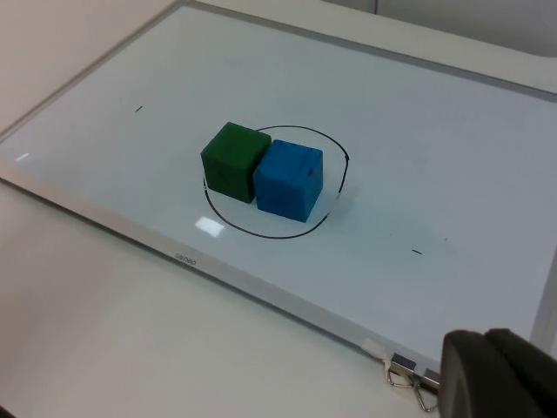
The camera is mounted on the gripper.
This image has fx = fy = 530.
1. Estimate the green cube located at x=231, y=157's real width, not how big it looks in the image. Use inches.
2.1 inches
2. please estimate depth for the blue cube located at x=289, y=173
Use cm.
47.3 centimetres
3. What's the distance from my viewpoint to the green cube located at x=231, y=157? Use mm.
492 millimetres
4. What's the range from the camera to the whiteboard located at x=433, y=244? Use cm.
48.0 centimetres
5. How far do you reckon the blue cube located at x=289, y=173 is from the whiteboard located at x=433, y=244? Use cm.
14.5 centimetres
